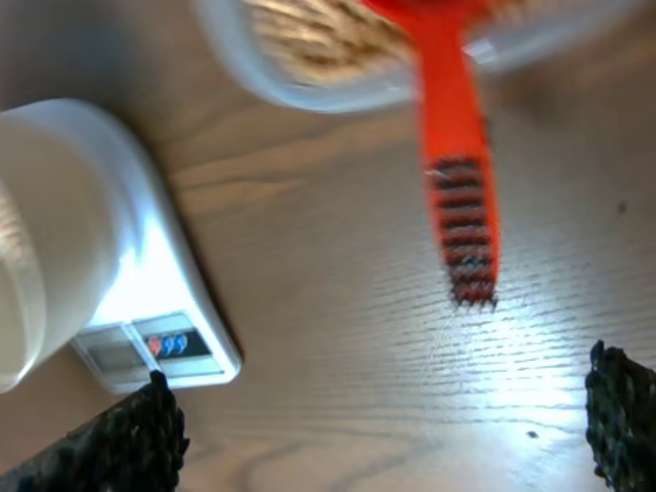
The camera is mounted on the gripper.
gripper to the red scoop located at <451, 163>: go left or go right?
Right
What's the forward offset of the red scoop located at <451, 163> from the fingertips along the tool axis (millimetres)? Roughly is fine.
63 mm
In the wrist camera, up or down from the end effector centerline, how far is the red scoop located at <451, 163> (millimetres)? Roughly is fine.
Up: 37 mm
